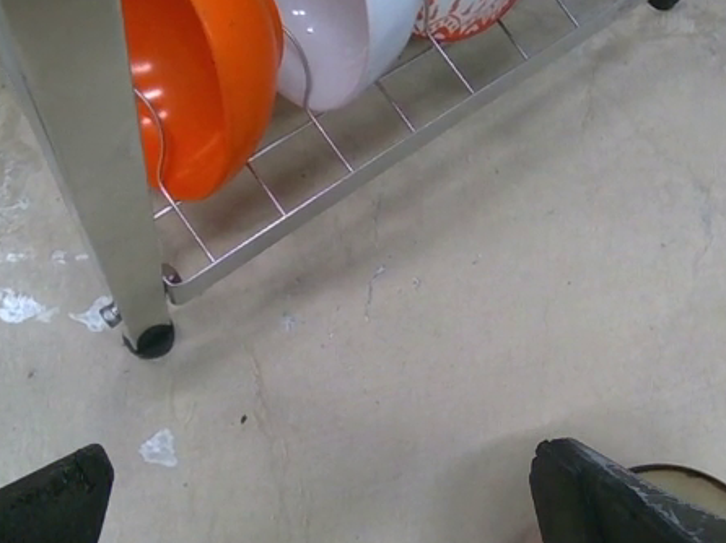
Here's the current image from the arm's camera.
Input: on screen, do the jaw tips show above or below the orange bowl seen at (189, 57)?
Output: below
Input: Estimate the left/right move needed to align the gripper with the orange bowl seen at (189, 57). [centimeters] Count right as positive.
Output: -6.2
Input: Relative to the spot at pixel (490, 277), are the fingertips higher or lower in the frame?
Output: lower
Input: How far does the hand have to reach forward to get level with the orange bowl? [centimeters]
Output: 17.9
